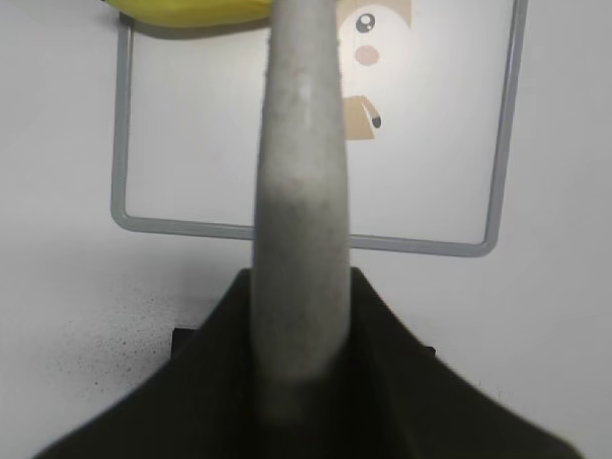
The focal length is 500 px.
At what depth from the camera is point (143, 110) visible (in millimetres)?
275

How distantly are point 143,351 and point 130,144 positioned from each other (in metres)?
0.12

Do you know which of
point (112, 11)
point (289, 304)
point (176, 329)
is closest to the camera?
point (289, 304)

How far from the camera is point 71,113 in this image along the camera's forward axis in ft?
0.91

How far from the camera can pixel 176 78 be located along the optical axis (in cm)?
27.3

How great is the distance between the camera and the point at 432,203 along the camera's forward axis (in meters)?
0.29

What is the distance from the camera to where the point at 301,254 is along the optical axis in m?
0.09

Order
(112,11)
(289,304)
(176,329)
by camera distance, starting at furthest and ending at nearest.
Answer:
(176,329) > (112,11) > (289,304)

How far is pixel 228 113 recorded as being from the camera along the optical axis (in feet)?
0.91

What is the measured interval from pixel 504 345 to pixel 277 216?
0.873ft

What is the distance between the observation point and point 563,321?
1.009ft

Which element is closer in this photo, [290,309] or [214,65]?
[290,309]

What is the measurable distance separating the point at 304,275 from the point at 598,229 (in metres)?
0.28

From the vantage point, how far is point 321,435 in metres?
0.09

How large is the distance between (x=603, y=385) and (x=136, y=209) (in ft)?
0.99

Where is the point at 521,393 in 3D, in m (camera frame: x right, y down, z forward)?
(0.133, 0.101, 0.314)

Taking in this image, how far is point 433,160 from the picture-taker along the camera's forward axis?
28.6 centimetres

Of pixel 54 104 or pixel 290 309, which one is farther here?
pixel 54 104

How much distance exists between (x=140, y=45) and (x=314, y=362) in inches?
9.40

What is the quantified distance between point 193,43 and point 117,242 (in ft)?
0.40

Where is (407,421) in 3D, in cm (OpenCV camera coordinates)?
(1.3, 2.4, 6.5)

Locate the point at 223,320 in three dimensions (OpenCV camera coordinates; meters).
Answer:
(-0.015, 0.017, 0.094)
